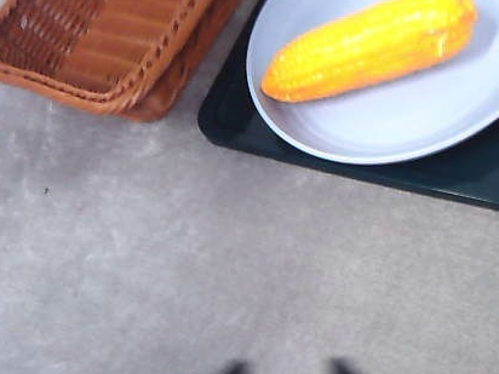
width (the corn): 43 millimeters
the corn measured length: 137 millimeters
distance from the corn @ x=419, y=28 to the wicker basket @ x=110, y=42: 302 millimeters
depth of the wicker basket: 493 millimeters
